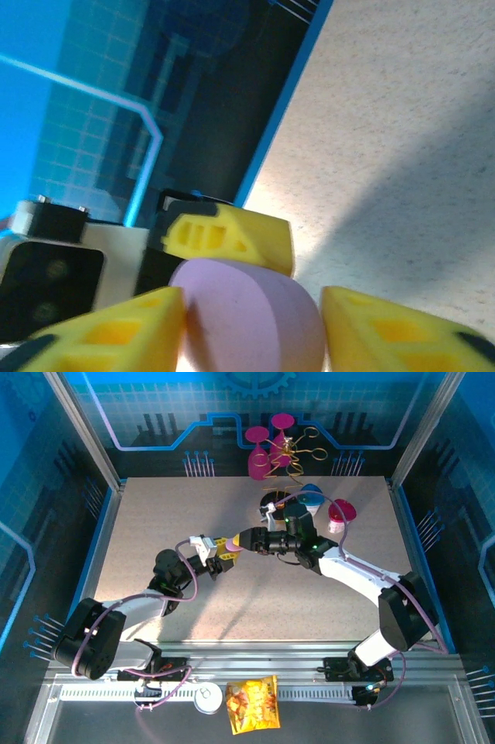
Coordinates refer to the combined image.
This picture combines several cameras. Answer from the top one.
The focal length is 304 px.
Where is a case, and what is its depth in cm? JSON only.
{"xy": [248, 318], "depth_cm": 8.0}
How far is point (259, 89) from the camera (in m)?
0.655
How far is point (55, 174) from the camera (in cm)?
58.4
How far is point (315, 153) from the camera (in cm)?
48.3
